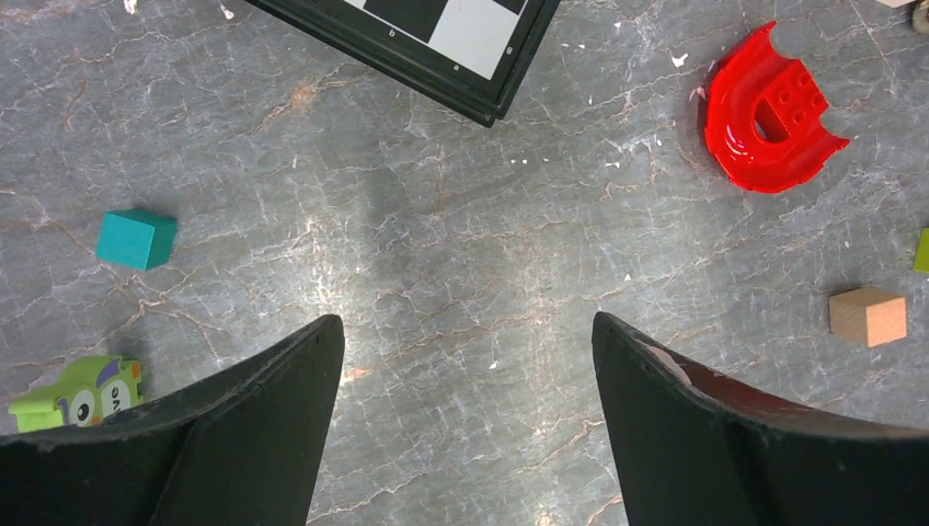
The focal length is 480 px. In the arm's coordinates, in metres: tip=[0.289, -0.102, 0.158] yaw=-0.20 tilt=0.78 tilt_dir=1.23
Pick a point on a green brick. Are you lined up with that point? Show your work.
Green brick: at (137, 232)
Spot straight below the gripper: (435, 267)
Offset right in the picture: about -0.156 m
Offset up in the picture: about 0.025 m
Picture right, in the arm's axes = (cos(yaw), sin(yaw)) = (cos(-0.20), sin(-0.20)) = (0.980, -0.199)
Picture up, in the arm's axes = (-sin(yaw), cos(yaw)) = (0.199, 0.980)
Move = offset right * picture right + offset up * picture up = -0.156 * (0.980, -0.199) + 0.025 * (0.199, 0.980) = (-0.148, 0.056) m
Target = tip + move = (0.289, -0.102) + (-0.148, 0.056) = (0.141, -0.046) m
Distance to move = sqrt((-0.148)^2 + 0.056^2) = 0.158 m
Lined up (within 0.02 m)? 0.158 >= 0.02, so no
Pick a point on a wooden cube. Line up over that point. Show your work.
Wooden cube: at (866, 309)
Spot straight below the gripper: (435, 267)
Offset right in the picture: about 0.286 m
Offset up in the picture: about -0.032 m
Picture right, in the arm's axes = (cos(yaw), sin(yaw)) = (cos(-0.20), sin(-0.20)) = (0.980, -0.199)
Picture up, in the arm's axes = (-sin(yaw), cos(yaw)) = (0.199, 0.980)
Move = offset right * picture right + offset up * picture up = 0.286 * (0.980, -0.199) + (-0.032) * (0.199, 0.980) = (0.274, -0.088) m
Target = tip + move = (0.289, -0.102) + (0.274, -0.088) = (0.563, -0.190) m
Distance to move = sqrt(0.274^2 + (-0.088)^2) = 0.288 m
Lined up before the move (within 0.02 m)? 0.288 >= 0.02, so no
